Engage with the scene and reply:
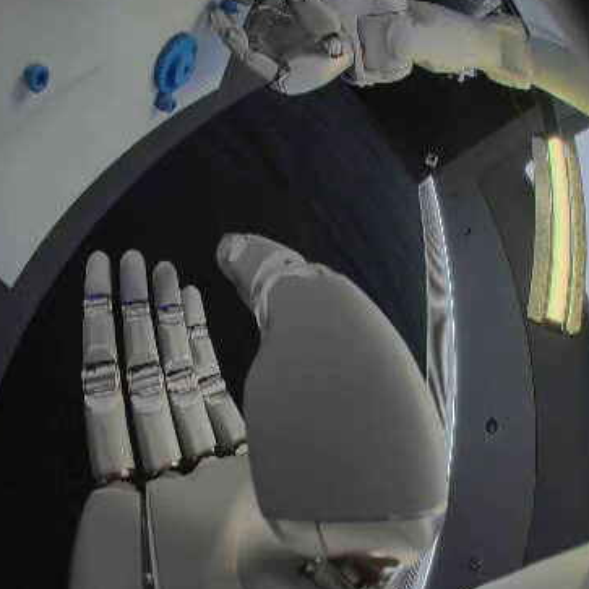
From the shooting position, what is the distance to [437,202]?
233.0 centimetres

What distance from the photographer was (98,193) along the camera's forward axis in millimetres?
189

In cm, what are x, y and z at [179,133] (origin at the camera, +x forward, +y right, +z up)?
(32.4, -19.7, 24.2)

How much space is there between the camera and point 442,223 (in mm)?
2186

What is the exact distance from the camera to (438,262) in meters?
2.066

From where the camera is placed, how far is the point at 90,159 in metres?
0.140

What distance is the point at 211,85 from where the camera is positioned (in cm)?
29.2

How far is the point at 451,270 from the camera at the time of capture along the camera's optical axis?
1.911 metres

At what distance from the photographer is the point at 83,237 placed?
7.70 inches

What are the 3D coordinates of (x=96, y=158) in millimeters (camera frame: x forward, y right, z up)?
(149, -196, 122)

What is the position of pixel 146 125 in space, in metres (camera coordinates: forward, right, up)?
(0.204, -0.175, 0.178)

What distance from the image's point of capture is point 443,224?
2158 mm
